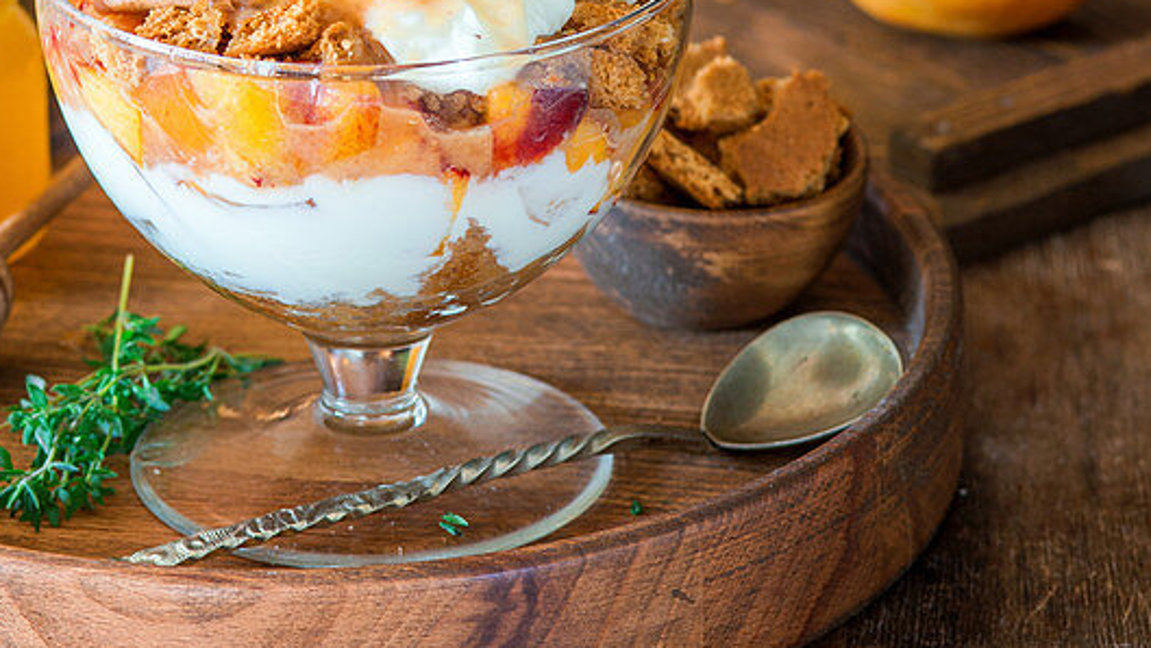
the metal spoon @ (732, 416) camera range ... 77 centimetres.
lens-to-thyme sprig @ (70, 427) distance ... 76 centimetres.
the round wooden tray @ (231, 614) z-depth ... 70 centimetres.
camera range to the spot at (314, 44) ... 71 centimetres.
